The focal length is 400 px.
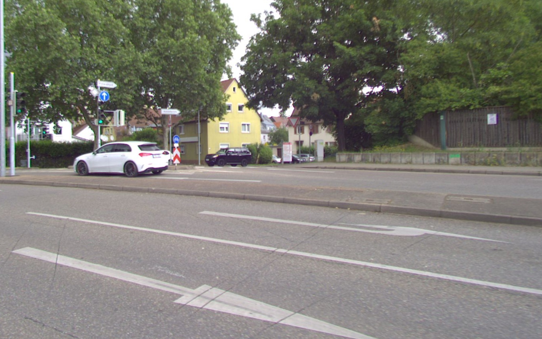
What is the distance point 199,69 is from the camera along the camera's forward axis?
118 ft

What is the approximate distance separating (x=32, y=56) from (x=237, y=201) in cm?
2885

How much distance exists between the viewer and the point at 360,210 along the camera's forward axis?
8.06m

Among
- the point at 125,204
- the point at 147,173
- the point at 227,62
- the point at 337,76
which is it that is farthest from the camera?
the point at 227,62

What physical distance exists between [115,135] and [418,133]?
2340 inches

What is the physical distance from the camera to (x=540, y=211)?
7314 millimetres

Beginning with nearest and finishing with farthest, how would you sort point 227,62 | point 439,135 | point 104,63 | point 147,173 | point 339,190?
point 339,190 < point 147,173 < point 439,135 < point 104,63 < point 227,62

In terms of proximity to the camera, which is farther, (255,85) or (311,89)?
(255,85)

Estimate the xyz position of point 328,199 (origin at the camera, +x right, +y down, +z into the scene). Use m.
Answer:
(1.21, 0.62, 8.89)

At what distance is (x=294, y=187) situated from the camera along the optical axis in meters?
12.0

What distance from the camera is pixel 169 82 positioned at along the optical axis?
35.1 meters

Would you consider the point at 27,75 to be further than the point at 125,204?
Yes

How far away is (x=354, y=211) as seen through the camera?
8.06 metres

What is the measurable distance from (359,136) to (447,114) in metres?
17.3

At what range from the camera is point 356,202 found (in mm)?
8327

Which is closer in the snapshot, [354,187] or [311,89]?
[354,187]

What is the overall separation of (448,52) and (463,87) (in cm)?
193

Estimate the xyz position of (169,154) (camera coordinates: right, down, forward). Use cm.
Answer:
(-391, -55, 1496)

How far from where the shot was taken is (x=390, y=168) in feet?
59.2

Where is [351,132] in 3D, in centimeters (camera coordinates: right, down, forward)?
(692, -321, 3585)

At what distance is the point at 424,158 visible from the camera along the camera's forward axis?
61.2 ft

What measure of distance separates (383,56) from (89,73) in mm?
24139

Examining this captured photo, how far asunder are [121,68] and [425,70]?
2276cm
